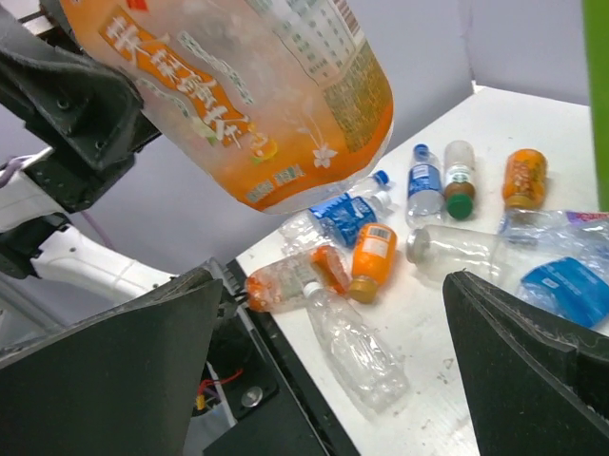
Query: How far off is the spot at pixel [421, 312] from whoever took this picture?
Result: About 0.560 meters.
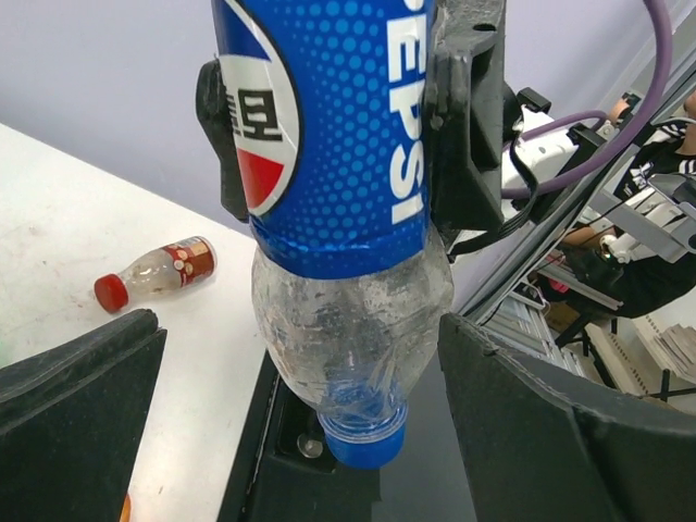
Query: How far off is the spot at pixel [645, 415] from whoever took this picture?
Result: About 0.072 meters.
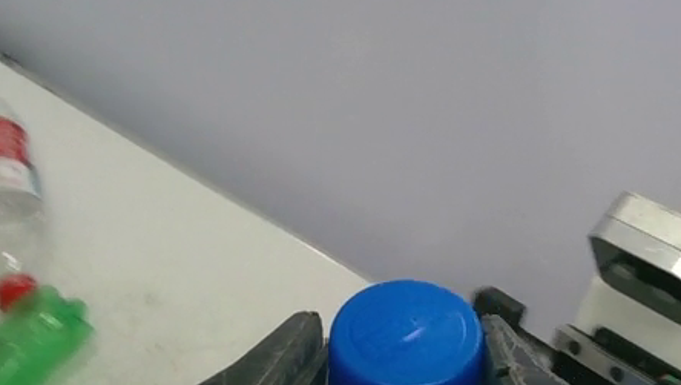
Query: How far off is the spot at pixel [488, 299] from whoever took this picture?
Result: About 0.295 meters.
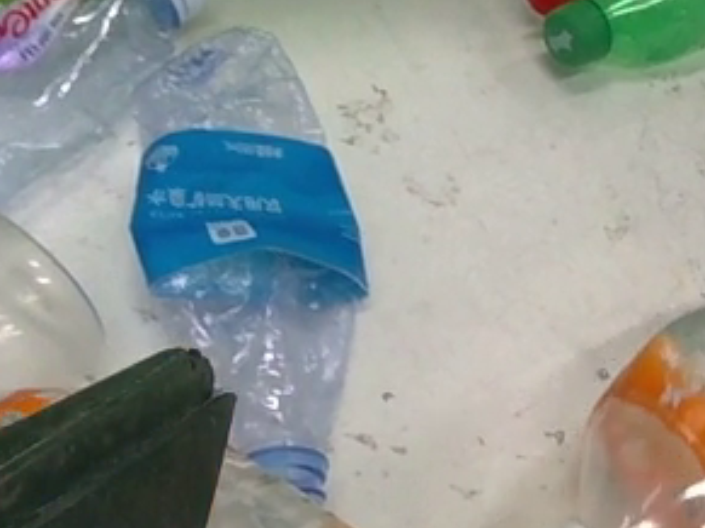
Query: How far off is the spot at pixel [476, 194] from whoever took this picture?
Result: About 0.474 meters.
